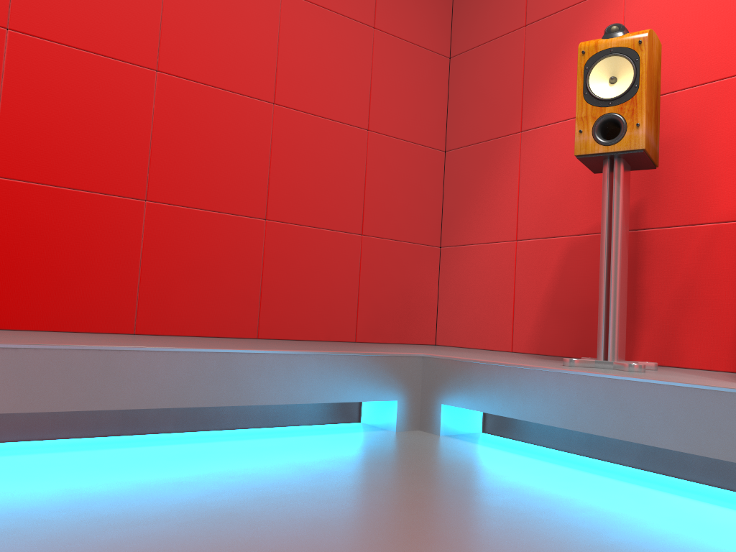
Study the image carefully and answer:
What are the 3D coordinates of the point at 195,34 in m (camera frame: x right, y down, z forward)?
(-0.68, -0.95, 2.51)

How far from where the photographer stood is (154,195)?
7.88 ft

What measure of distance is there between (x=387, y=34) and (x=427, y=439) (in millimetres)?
2030

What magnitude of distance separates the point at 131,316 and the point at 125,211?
39 centimetres

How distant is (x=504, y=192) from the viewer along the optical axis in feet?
9.69

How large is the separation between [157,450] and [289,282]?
124 centimetres

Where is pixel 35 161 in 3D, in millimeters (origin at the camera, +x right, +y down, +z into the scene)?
(-1130, -390, 2167)

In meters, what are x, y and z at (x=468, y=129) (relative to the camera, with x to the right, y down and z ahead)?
(0.50, -0.73, 3.18)

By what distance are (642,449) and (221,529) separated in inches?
46.2

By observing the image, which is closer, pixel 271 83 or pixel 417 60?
pixel 271 83

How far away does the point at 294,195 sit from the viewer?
2765mm

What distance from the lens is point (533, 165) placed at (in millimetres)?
2828

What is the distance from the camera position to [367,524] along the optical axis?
1.09 m

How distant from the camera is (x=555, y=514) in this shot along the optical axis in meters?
1.22

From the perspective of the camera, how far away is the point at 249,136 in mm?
2645

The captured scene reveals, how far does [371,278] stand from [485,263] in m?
0.54

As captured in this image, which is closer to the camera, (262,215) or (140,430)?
(140,430)

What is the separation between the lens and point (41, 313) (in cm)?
217

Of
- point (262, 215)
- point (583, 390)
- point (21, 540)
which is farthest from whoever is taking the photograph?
point (262, 215)

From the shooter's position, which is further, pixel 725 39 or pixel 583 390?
pixel 725 39

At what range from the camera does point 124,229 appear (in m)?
2.34

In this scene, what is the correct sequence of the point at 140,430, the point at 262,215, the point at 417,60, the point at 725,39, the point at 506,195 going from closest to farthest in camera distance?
the point at 140,430 → the point at 725,39 → the point at 262,215 → the point at 506,195 → the point at 417,60

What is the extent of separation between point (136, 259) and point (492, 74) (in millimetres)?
1866
